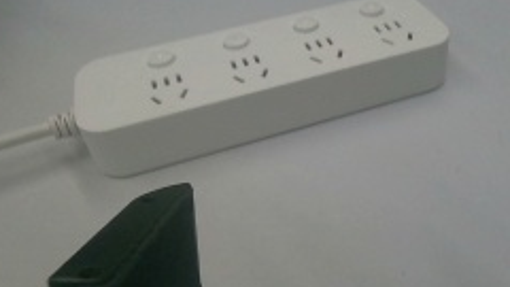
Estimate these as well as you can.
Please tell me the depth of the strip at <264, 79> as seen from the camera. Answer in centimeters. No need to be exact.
Approx. 23 cm
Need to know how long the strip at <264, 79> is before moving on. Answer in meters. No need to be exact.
Approx. 0.20 m
